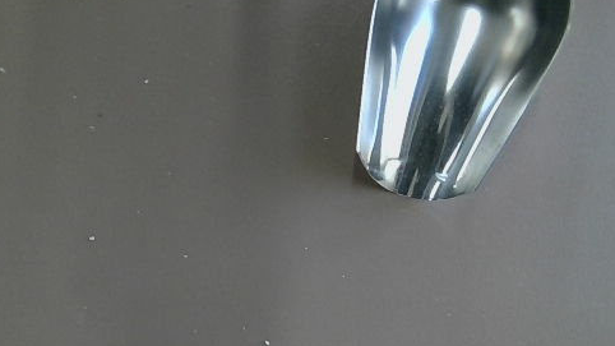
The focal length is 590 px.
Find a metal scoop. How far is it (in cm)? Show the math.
Location: (474, 4)
Opposite edges: (369, 46), (542, 75)
Size in the image = sqrt((542 - 369)^2 + (75 - 46)^2) = 175 px
Physical size ≈ 9.0 cm
Distance from the camera = focal length * physical size / size in the image = 590 * 9.0 / 175 = 30.3 cm
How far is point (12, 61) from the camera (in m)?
0.34
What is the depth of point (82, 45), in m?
0.34
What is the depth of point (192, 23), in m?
0.34
